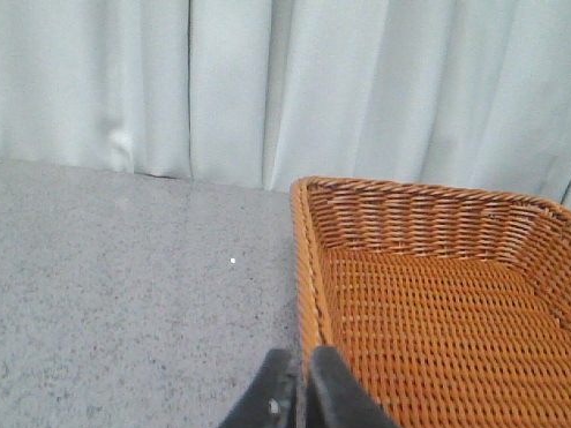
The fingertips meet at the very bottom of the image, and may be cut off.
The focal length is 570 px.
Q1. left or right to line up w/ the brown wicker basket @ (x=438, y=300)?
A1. The brown wicker basket @ (x=438, y=300) lies to the gripper's right.

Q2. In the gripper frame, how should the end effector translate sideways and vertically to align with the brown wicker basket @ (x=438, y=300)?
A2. In gripper coordinates, pointing the fingers straight at the brown wicker basket @ (x=438, y=300) calls for a shift of 10.8 centimeters to the right and 11.0 centimeters down.

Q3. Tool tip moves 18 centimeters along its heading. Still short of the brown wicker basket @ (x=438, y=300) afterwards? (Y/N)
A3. Y

